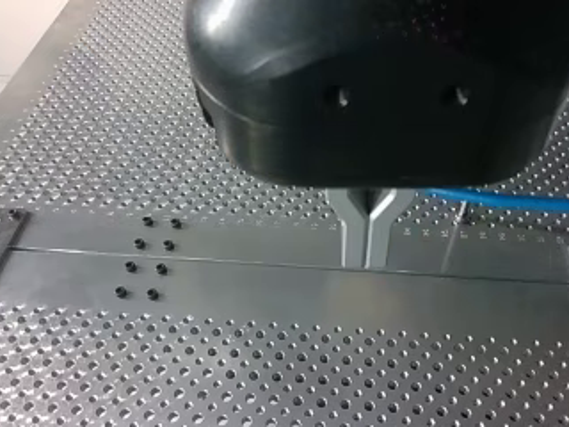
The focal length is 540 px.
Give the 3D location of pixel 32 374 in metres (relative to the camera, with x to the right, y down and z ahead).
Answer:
(-0.216, 0.139, 0.480)

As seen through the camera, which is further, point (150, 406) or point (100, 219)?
point (100, 219)

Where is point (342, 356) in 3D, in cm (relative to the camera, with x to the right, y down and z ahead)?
(5.1, 12.8, 47.5)

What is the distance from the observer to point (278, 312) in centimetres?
50.8

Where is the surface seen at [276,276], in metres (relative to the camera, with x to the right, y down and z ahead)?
(-0.008, 0.063, 0.535)

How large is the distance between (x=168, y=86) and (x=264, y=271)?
0.344 metres

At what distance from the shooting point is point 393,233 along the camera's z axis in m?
0.568

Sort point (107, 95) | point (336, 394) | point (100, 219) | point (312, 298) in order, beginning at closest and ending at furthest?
point (336, 394), point (312, 298), point (100, 219), point (107, 95)

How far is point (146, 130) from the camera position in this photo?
693 mm

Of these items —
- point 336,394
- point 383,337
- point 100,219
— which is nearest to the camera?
point 336,394

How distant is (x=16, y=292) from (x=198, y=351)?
7.52 inches

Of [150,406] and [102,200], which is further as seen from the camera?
[102,200]

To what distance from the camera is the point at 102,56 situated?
80.8 cm

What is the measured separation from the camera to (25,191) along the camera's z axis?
2.061 feet

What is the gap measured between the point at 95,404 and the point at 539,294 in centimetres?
41.5

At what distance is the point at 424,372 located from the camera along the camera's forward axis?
0.461 metres

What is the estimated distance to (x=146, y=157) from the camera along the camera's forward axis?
2.168 ft

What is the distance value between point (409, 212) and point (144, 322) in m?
0.296

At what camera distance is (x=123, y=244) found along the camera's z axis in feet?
1.874

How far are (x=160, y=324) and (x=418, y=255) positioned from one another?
26.2 cm

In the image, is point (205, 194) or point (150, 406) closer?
point (150, 406)

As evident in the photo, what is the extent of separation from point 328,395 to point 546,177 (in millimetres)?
371

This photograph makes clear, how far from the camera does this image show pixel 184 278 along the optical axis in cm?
53.9
